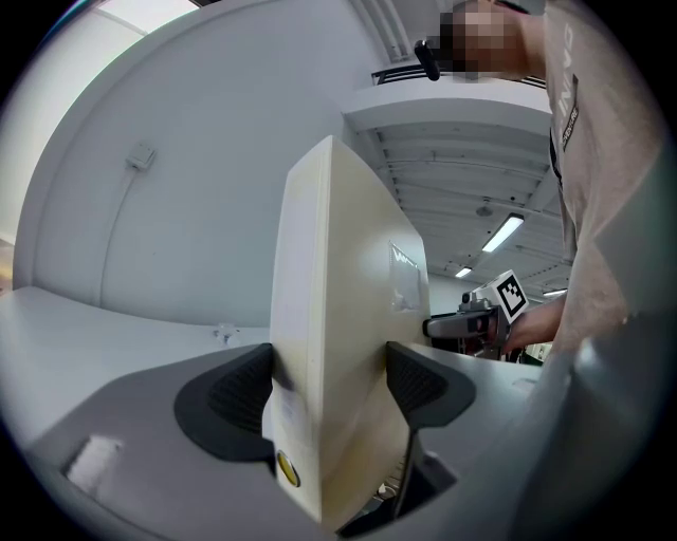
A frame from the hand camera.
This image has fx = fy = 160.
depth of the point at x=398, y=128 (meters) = 1.2
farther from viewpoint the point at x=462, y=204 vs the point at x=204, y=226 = point at x=462, y=204
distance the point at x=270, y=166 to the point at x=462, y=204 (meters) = 2.5
